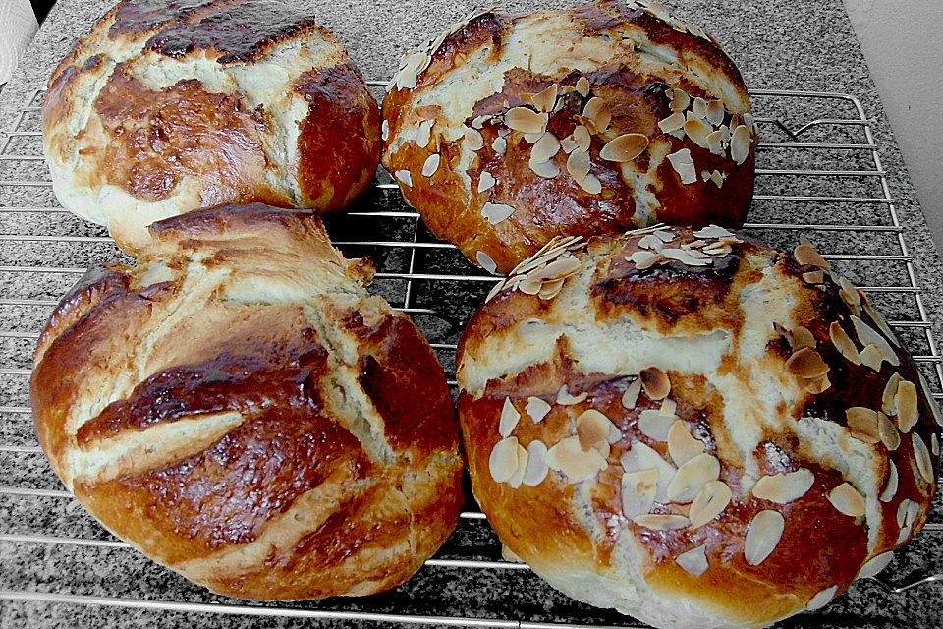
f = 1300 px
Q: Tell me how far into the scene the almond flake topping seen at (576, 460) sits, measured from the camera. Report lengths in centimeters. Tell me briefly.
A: The camera is 51.4 centimetres from the almond flake topping seen at (576, 460).
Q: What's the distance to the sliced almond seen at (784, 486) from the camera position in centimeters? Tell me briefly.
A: Roughly 49.9 centimetres from the viewpoint.
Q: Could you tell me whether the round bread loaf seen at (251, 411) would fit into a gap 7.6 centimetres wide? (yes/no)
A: no
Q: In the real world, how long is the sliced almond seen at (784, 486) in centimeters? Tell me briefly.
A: That's around 2.4 centimetres.
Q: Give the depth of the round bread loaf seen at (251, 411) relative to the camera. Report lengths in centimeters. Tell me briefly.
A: The camera is 52.5 centimetres from the round bread loaf seen at (251, 411).
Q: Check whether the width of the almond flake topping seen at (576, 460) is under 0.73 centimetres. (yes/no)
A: no
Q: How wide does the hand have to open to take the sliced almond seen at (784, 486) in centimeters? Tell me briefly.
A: Around 1.2 centimetres across.
